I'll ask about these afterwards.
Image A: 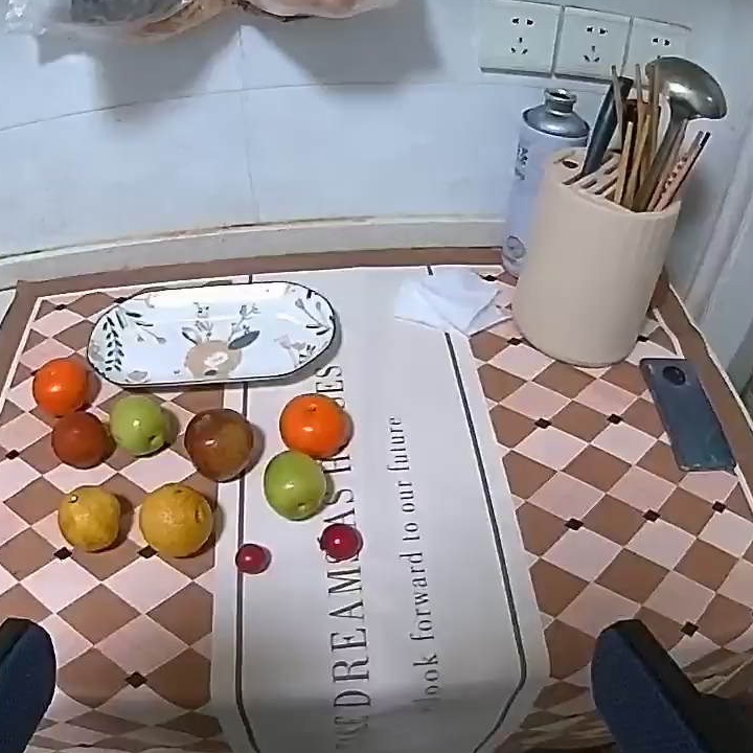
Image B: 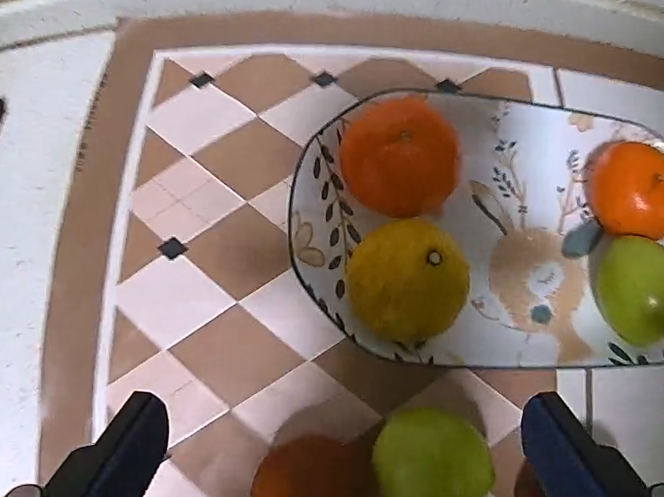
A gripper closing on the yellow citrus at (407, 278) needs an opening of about 0.057 m.
